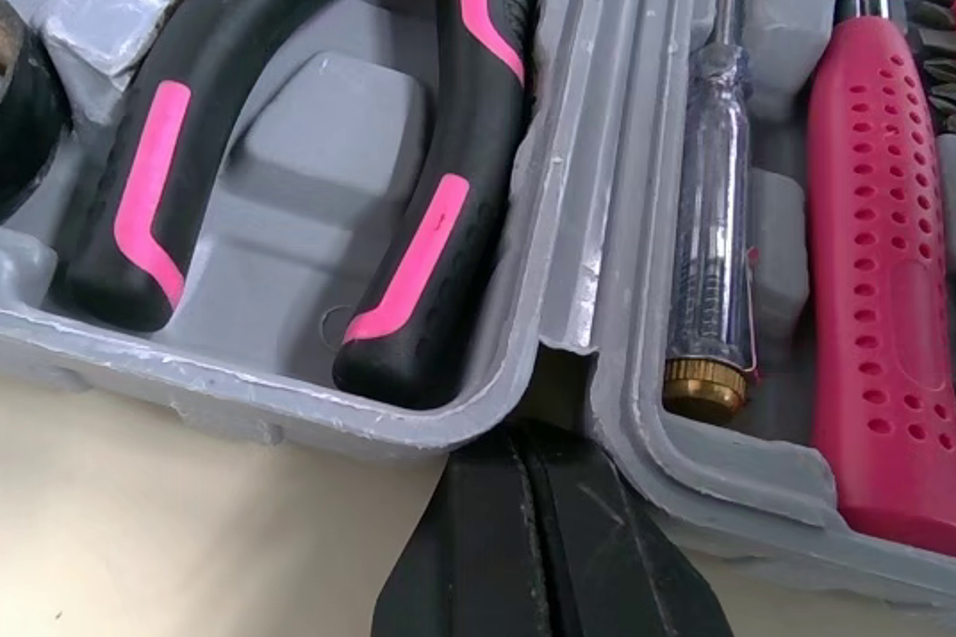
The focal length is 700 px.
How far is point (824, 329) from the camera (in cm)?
10.3
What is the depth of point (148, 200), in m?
0.08
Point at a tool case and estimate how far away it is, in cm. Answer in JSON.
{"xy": [327, 154], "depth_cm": 9.7}
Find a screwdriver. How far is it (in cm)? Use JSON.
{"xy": [885, 427], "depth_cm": 9.1}
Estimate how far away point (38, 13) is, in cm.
9.6
